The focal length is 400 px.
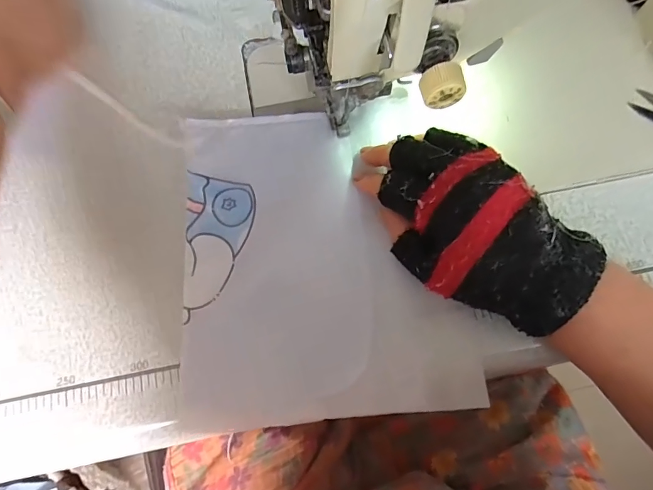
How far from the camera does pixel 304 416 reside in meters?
0.250

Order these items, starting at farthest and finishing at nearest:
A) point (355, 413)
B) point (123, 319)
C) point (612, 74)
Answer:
point (612, 74) → point (123, 319) → point (355, 413)

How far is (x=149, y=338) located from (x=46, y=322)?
0.076 metres

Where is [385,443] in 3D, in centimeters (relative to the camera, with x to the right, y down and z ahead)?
(6.6, 22.3, 45.2)

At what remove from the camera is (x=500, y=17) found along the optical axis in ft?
1.256

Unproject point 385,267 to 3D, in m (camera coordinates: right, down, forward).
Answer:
(0.041, 0.016, 0.277)

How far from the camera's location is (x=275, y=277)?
27.6 cm

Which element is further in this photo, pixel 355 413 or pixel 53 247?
pixel 53 247

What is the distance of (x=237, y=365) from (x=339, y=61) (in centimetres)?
19.2

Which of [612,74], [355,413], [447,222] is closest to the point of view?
[447,222]

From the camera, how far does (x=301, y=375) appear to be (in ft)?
0.840

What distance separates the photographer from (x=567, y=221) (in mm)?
294

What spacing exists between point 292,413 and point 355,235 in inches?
4.86

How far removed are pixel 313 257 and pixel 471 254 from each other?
10.6 cm

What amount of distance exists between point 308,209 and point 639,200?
241mm

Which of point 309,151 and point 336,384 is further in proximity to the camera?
point 309,151

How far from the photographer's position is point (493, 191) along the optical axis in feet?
0.758

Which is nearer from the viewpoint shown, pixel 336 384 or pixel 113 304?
pixel 336 384

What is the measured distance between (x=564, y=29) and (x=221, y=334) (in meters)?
0.389

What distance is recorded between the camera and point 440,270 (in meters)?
0.239

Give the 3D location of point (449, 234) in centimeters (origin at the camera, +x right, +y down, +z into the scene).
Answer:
(7.1, -0.6, 23.1)

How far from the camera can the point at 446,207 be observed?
230 mm

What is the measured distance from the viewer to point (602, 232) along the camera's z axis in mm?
292
